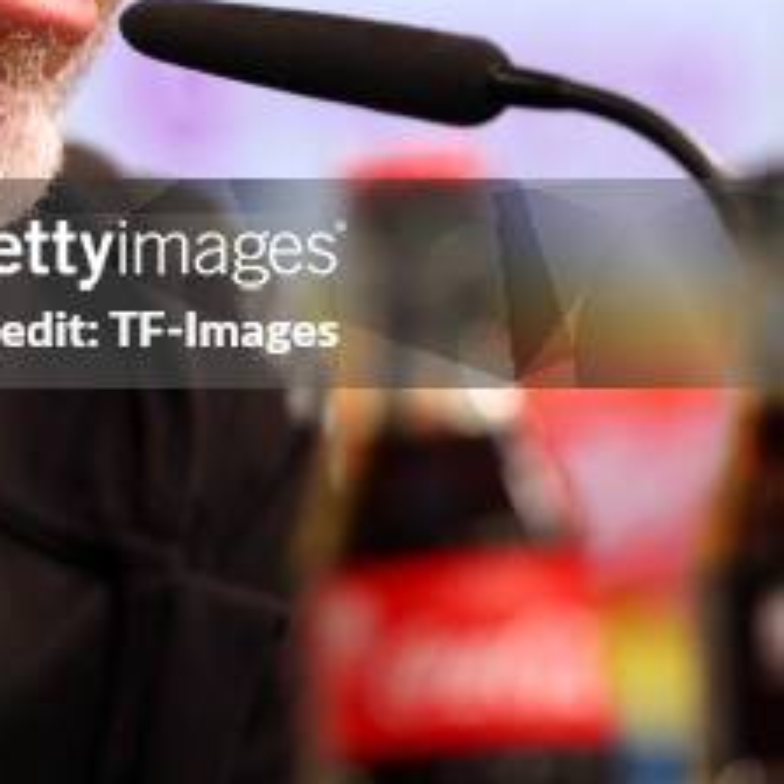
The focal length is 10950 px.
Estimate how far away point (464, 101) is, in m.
1.90
